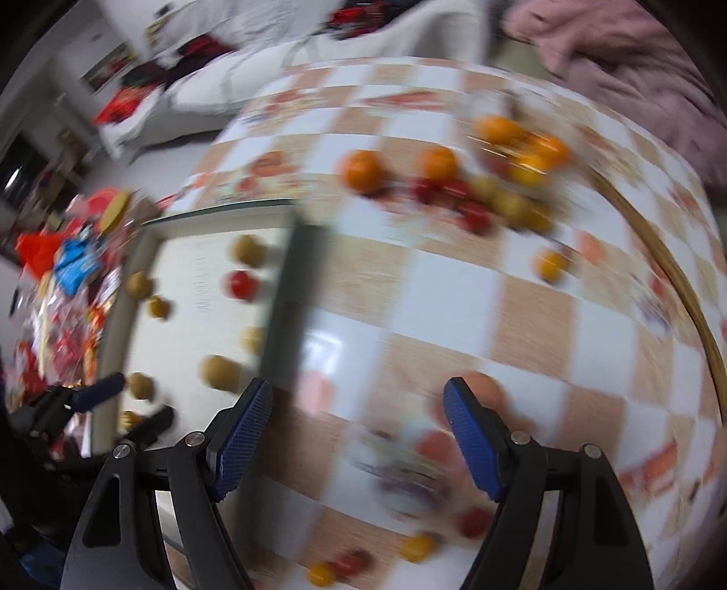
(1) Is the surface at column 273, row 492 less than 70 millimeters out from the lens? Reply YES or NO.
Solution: NO
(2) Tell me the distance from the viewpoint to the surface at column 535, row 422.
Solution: 143 millimeters
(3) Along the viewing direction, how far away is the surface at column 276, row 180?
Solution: 257 millimeters
